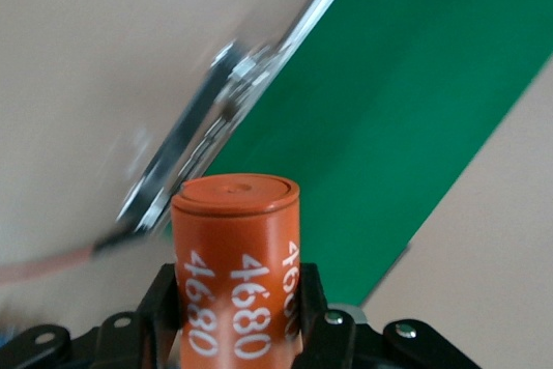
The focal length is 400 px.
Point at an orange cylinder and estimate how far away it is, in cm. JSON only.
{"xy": [235, 222], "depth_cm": 11.9}
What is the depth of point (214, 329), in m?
0.13
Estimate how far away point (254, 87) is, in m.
0.23
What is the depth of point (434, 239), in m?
0.37
